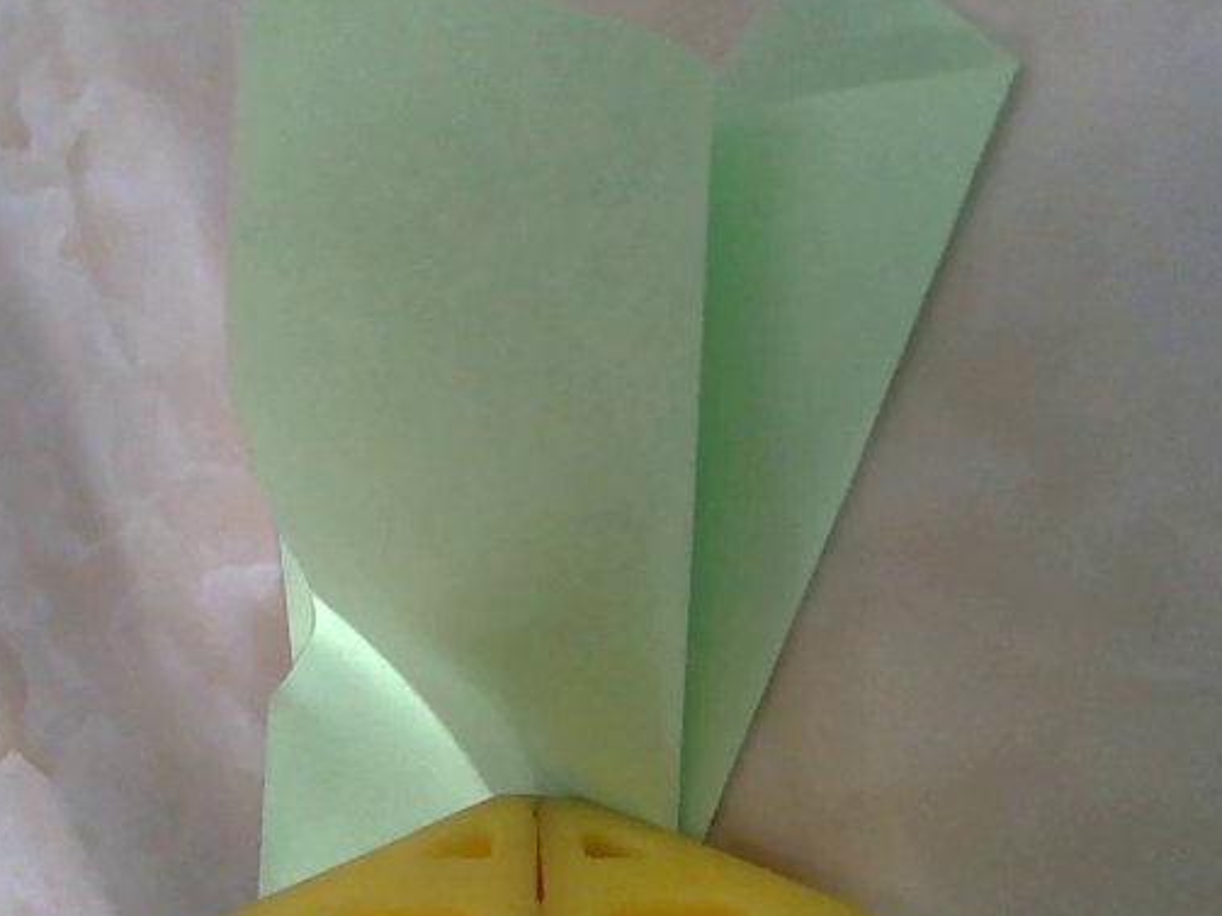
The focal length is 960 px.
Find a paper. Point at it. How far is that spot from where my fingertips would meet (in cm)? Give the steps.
Where the fingertips would meet: at (536, 847), depth ≈ 9.3 cm
Paper: at (484, 246), depth ≈ 8.2 cm
Forward = object depth - fingertip depth = 8.2 - 9.3 = -1.1 cm
Right of the fingertips ≈ -0.5 cm
Down from the fingertips ≈ -5.6 cm
Distance = √(forward² + right² + down²) = √((-1.1)² + (-0.5)² + (-5.6)²) = 5.7 cm
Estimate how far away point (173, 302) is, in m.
0.123
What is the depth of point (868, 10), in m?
0.063
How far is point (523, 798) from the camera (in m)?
0.089
